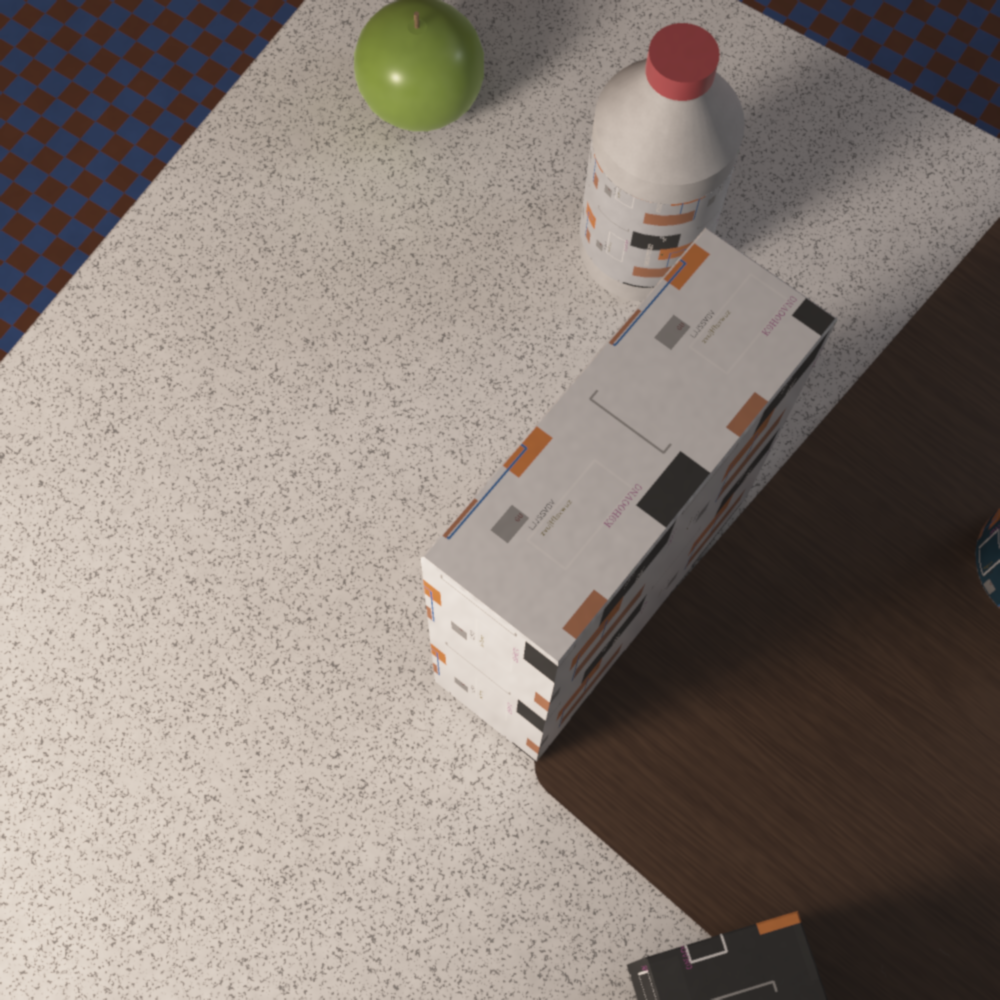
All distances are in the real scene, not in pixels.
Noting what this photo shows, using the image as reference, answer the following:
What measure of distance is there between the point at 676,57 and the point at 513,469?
21.4 centimetres

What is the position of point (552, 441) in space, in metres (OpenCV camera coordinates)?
(0.019, -0.021, 0.526)

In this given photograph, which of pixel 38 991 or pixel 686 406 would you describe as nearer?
pixel 686 406

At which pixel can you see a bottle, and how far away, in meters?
(658, 161), 0.654 meters

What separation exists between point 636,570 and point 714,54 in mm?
242

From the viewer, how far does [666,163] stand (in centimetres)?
65.4

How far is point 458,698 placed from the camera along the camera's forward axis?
0.689 m

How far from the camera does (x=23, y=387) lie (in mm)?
744

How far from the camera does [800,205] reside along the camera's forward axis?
0.786 m

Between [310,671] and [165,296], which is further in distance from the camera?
[165,296]

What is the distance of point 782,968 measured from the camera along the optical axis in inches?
22.94

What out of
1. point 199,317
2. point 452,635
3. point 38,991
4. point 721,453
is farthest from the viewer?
point 199,317

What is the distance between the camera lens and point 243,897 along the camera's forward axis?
0.663m

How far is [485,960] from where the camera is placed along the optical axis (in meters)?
0.656

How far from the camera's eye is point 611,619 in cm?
55.3

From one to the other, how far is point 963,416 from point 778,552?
12.1 centimetres

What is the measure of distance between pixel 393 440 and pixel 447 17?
21.7 cm

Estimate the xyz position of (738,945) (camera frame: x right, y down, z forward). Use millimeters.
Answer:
(94, 176, 585)
